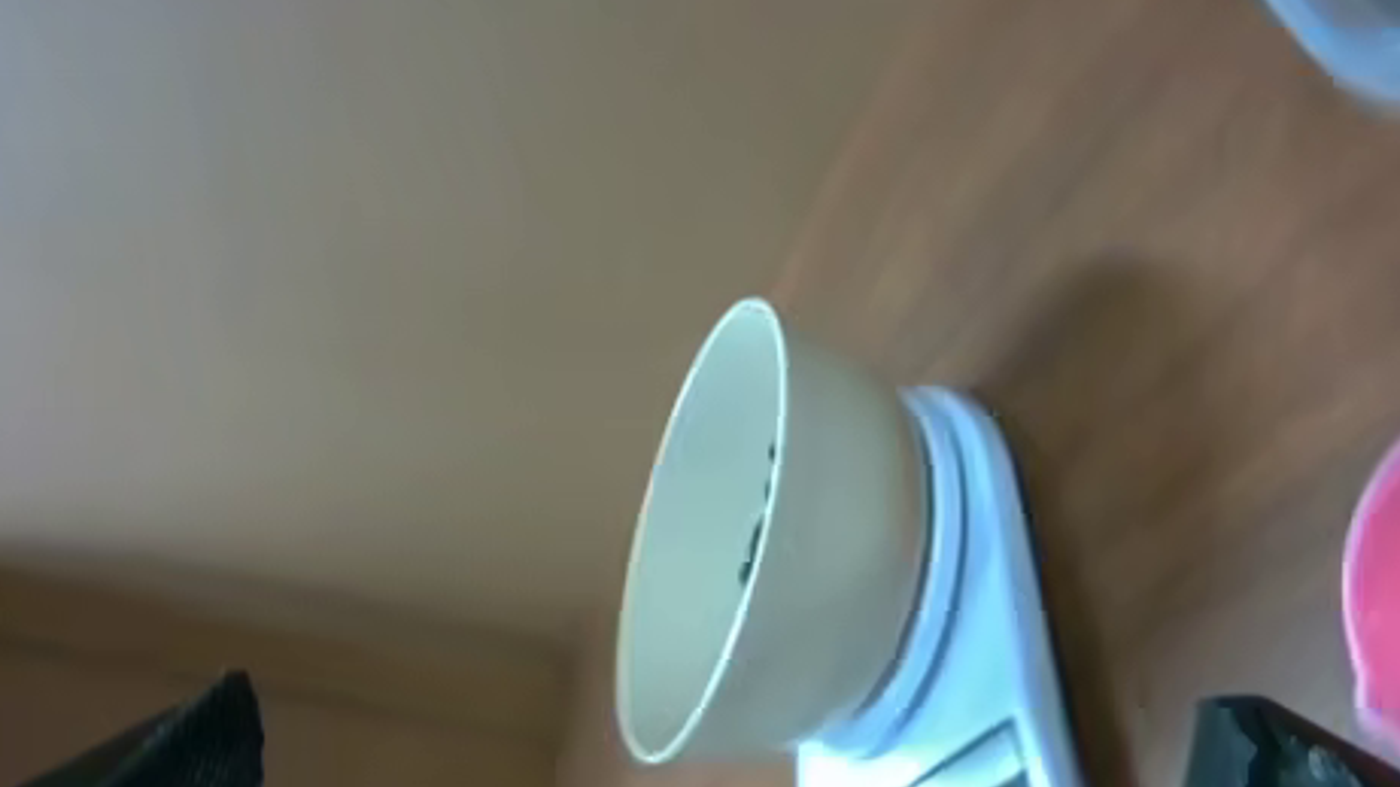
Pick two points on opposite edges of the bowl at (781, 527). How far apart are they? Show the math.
True span ≈ 13.1 cm
Edge pixels: (719, 755), (836, 355)
Span in pixels = √((836 - 719)² + (755 - 355)²) = 417 px
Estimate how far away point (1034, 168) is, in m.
0.403
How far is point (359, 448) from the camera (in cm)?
87.7
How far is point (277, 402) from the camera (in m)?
0.833
